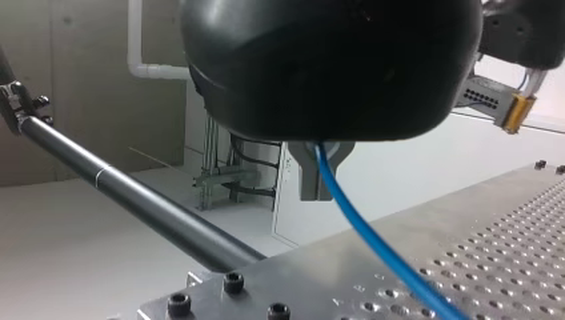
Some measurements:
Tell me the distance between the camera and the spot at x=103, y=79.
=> From where the picture was taken, the spot at x=103, y=79 is about 2.12 m away.
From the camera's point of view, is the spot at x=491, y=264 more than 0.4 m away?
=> Nope.
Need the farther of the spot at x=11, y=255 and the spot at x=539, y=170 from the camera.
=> Comparing the spot at x=11, y=255 with the spot at x=539, y=170, the object at greater depth is the spot at x=11, y=255.
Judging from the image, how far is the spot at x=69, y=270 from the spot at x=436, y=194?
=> The distance from the spot at x=69, y=270 to the spot at x=436, y=194 is 1.24 m.
